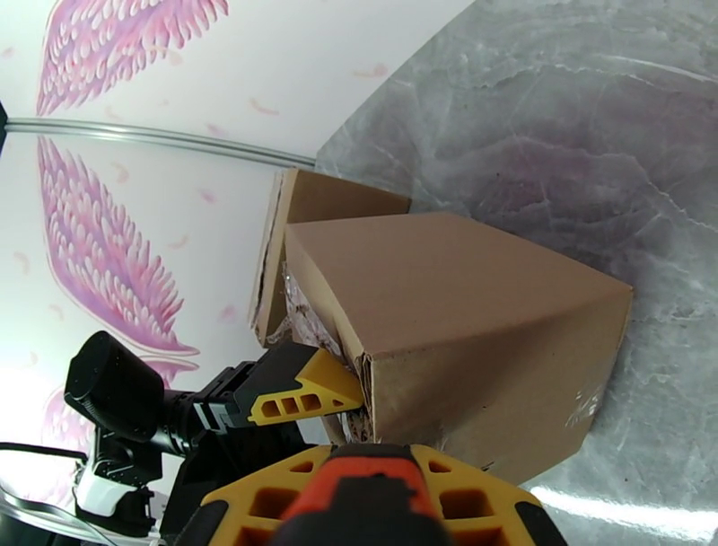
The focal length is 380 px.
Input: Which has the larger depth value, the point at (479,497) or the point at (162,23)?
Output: The point at (162,23).
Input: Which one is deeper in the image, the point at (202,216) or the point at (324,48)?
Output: The point at (202,216).
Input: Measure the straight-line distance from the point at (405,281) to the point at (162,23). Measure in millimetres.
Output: Around 609 millimetres.
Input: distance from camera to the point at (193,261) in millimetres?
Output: Around 829 millimetres.
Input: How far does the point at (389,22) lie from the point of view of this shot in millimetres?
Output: Around 480 millimetres.
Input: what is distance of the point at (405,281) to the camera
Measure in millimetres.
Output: Around 196 millimetres.
